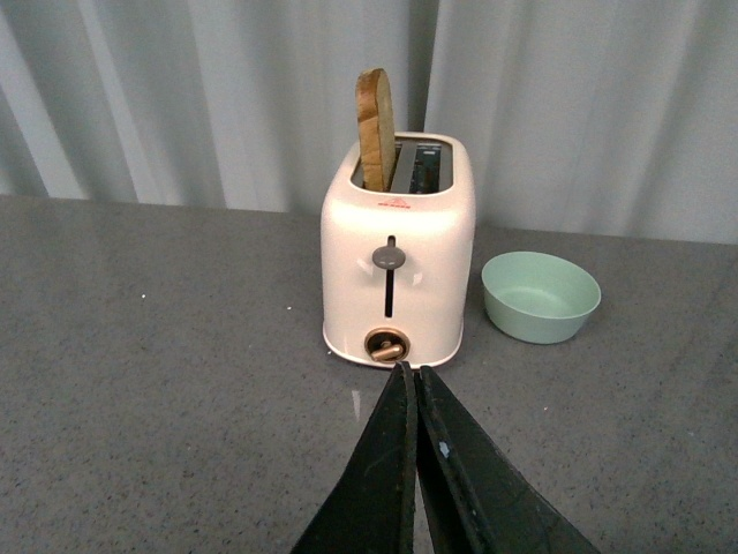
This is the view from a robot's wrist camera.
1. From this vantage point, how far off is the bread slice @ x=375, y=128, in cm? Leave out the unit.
38.4
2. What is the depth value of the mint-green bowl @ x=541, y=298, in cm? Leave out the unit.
52.9
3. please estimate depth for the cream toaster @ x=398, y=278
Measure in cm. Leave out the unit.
35.8
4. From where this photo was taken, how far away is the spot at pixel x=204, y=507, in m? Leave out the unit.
0.320
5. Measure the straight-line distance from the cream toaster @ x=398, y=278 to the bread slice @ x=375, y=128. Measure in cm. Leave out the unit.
12.9
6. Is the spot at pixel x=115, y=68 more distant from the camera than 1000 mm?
no
